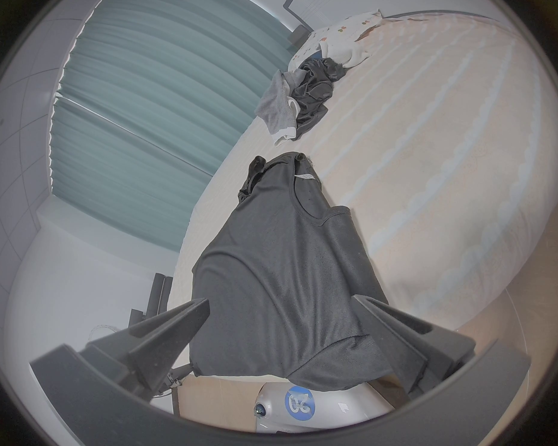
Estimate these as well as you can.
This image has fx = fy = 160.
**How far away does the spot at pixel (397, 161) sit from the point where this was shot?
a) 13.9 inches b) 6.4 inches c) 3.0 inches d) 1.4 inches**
b) 6.4 inches

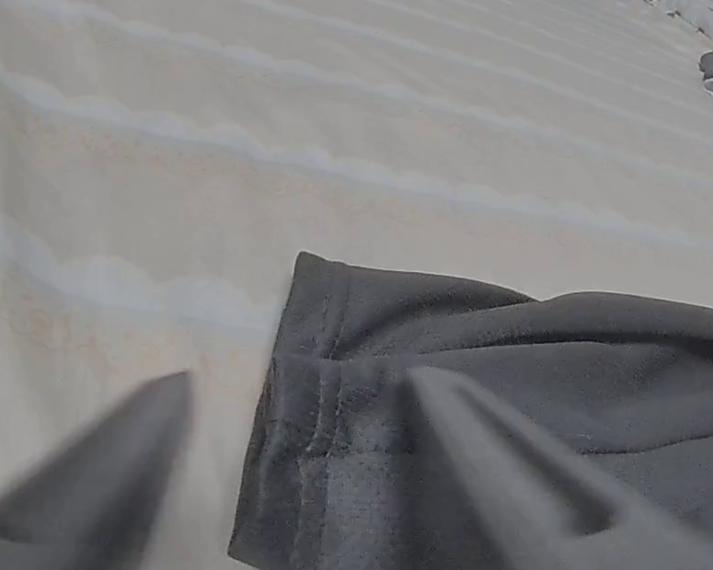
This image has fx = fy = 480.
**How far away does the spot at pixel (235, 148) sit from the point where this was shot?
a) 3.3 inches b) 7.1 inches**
b) 7.1 inches

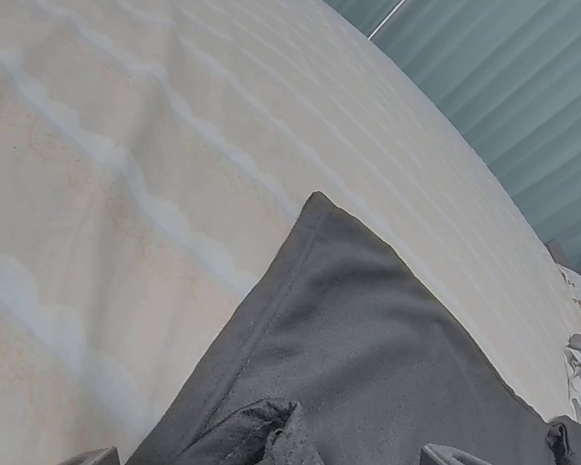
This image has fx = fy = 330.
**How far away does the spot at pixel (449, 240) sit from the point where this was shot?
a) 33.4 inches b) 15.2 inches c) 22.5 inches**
b) 15.2 inches

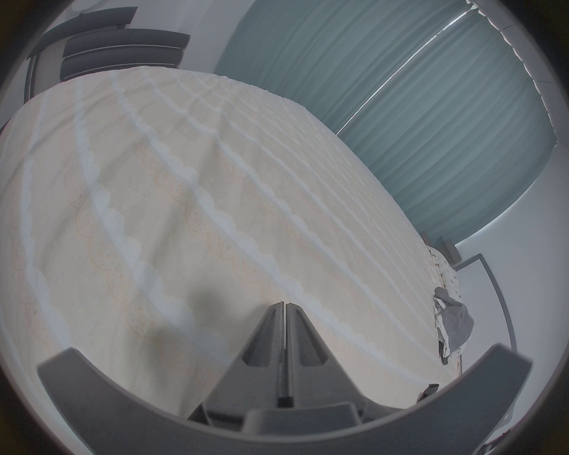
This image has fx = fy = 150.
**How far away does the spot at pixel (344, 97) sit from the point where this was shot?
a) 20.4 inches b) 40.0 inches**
b) 40.0 inches

